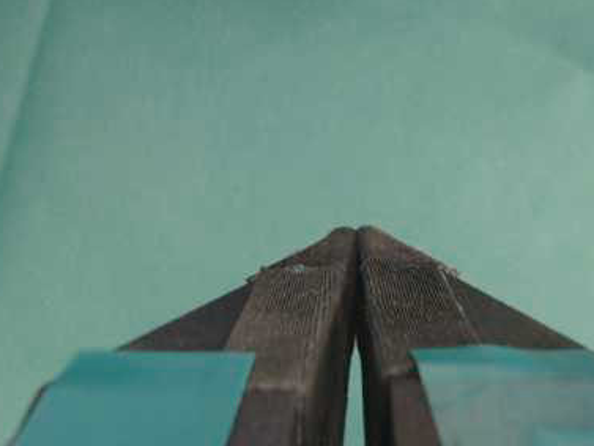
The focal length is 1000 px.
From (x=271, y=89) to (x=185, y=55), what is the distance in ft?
0.09

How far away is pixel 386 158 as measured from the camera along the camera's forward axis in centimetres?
30.3

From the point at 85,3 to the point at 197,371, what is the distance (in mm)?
223

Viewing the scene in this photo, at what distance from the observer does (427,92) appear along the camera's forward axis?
0.978 feet

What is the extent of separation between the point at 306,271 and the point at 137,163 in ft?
0.62

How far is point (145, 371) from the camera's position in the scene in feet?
0.29

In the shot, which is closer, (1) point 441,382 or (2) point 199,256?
(1) point 441,382

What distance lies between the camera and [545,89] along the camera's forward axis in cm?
29.8

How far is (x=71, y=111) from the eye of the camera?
0.30m

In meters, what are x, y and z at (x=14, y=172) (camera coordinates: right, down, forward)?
(-0.085, -0.015, 0.305)

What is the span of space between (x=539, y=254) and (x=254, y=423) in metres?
0.24

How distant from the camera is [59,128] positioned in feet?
0.99

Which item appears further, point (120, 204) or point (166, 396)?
point (120, 204)

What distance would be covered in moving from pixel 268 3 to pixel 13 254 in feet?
0.36

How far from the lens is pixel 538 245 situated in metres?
0.31

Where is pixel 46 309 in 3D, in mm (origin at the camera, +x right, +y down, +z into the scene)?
(-78, 27, 316)

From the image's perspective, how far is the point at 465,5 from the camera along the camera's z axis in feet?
0.96

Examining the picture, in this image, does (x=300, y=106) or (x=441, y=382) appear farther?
(x=300, y=106)

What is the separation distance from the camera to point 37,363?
32.0cm

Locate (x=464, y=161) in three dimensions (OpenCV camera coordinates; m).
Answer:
(0.051, -0.019, 0.303)

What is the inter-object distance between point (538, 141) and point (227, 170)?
0.10 m
